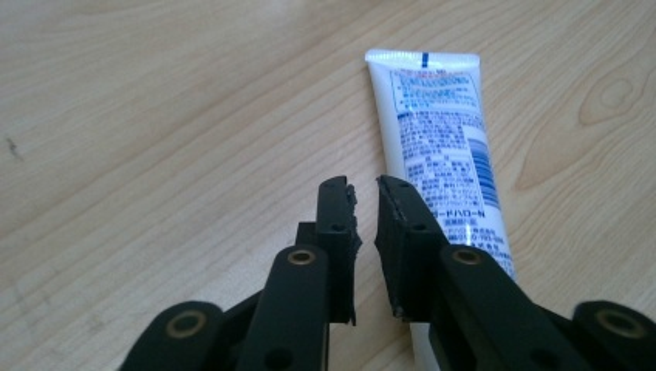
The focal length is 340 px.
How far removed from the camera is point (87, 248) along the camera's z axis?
14.8cm

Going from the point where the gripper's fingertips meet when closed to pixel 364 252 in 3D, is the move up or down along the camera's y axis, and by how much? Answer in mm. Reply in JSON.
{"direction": "down", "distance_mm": 28}

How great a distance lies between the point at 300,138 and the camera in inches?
6.70

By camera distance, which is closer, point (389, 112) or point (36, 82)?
point (389, 112)

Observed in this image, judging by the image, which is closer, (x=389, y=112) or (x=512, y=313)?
(x=512, y=313)

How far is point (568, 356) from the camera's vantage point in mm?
47

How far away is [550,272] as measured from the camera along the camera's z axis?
14.9 centimetres

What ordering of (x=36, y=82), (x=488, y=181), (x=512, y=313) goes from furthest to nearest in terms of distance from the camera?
(x=36, y=82)
(x=488, y=181)
(x=512, y=313)

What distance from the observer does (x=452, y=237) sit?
0.393 ft

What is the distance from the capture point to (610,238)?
0.155 metres

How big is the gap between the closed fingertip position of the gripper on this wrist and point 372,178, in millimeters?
53

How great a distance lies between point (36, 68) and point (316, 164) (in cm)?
16.3

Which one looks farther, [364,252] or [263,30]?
[263,30]

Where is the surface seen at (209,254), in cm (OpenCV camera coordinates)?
(-5.3, 3.0, 14.8)

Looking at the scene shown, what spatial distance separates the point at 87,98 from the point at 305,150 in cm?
12.0

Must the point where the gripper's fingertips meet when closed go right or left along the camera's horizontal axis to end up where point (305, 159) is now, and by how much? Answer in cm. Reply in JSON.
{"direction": "left", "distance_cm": 2.1}

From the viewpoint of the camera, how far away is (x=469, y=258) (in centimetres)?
7.2

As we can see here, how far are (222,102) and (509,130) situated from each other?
0.498ft

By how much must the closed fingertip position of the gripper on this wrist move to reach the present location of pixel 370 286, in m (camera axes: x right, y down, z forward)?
(0.008, 0.042, 0.033)

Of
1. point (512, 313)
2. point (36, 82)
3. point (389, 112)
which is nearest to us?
point (512, 313)

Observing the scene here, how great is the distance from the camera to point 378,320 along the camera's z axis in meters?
0.140

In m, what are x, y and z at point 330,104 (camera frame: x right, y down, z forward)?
(0.001, -0.043, 0.178)

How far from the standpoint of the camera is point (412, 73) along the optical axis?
0.176 meters

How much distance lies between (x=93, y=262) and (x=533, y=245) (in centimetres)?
19.7

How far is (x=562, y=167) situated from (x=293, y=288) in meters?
0.166

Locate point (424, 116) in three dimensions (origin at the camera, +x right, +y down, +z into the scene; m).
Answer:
(0.042, -0.030, 0.147)

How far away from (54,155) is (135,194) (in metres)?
0.048
